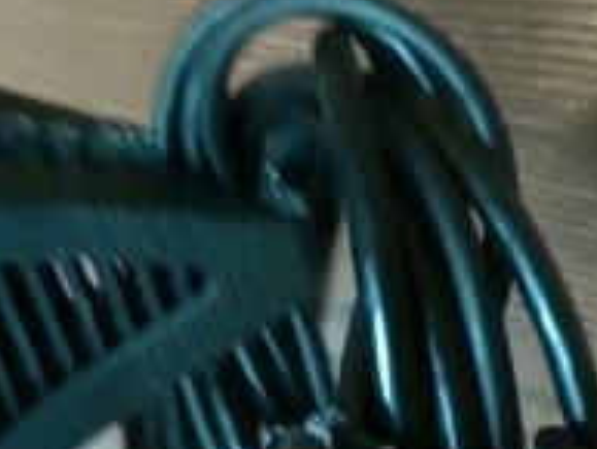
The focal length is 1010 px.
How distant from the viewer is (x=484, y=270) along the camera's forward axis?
0.318 ft

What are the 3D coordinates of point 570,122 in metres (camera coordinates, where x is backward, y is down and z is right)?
(-0.215, -0.022, 0.060)

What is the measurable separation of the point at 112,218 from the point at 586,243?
0.381 ft

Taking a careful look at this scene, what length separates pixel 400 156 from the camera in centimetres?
10.4

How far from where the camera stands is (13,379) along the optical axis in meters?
0.15

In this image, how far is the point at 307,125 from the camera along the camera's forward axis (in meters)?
0.14

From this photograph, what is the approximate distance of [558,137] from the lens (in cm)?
21.9

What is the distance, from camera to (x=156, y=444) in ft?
0.53

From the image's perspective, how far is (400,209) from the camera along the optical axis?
0.331 feet

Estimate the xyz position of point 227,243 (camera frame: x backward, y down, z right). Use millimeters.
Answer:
(-143, 2, -9)

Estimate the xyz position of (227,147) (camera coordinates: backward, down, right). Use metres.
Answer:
(-0.145, -0.011, -0.010)

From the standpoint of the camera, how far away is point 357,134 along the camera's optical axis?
10.6 cm

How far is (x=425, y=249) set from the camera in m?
0.10

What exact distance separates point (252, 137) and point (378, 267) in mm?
53
